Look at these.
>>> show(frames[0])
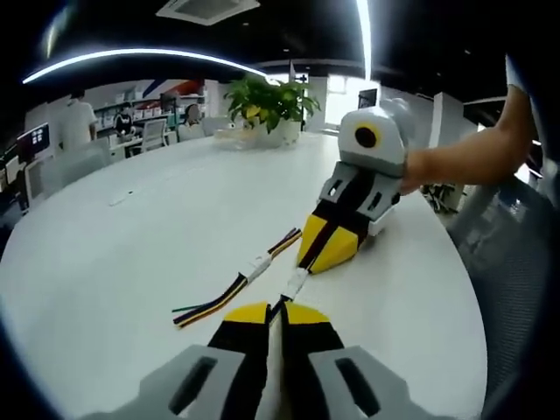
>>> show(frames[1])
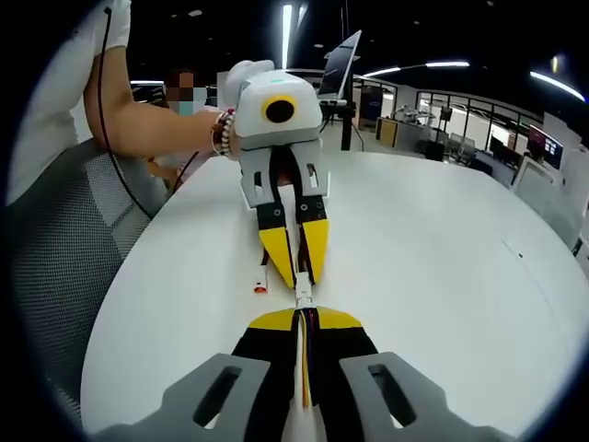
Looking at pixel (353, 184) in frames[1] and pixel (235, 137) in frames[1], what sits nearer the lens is pixel (235, 137) in frames[1].
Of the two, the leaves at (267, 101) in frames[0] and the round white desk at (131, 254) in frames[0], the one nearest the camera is the round white desk.
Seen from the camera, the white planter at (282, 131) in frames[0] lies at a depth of 65 cm.
